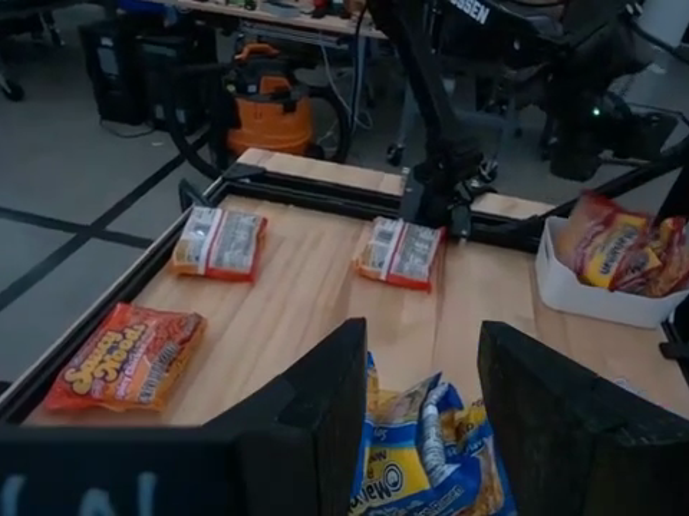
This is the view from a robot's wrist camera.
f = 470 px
Prompt: The blue packet located at (419, 459) relative to the end effector axis, up/down, as seen from the wrist camera? (in inches)
Response: Down 7.9 inches

Prompt: How much reach is still needed along the approach axis to get level with the blue packet located at (419, 459)? (in inches)
Response: 7.0 inches

